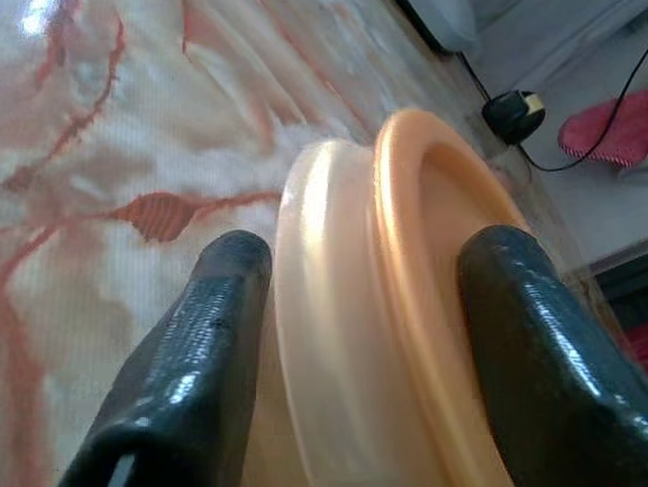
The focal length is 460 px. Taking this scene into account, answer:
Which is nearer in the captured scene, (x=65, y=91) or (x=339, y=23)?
(x=65, y=91)

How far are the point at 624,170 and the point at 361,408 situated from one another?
81.8 cm

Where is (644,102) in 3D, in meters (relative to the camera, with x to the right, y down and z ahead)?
(0.492, -0.216, 0.691)

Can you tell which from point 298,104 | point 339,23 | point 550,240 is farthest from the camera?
point 550,240

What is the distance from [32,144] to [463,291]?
0.10 m

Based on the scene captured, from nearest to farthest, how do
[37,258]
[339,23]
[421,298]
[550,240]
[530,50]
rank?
1. [421,298]
2. [37,258]
3. [339,23]
4. [550,240]
5. [530,50]

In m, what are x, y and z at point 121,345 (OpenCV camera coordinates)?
(-0.044, 0.022, 0.100)

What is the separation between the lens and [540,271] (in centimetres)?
7.7

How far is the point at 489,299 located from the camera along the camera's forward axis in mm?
81

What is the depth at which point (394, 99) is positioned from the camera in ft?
1.10

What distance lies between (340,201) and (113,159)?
6.8cm

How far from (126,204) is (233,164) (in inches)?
1.85

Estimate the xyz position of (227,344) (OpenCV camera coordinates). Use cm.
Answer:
(-1.4, 1.5, 6.9)

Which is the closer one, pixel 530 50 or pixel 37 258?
pixel 37 258

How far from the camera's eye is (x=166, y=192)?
5.19 inches

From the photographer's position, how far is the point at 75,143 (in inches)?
4.69

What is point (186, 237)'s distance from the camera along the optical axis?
12.9cm

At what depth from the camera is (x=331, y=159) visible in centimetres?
11.4

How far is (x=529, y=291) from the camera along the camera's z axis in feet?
0.24

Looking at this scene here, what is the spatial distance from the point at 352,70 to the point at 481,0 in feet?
2.48

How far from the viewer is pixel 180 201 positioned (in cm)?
13.4

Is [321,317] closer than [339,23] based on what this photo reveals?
Yes

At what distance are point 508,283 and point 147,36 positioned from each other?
147mm
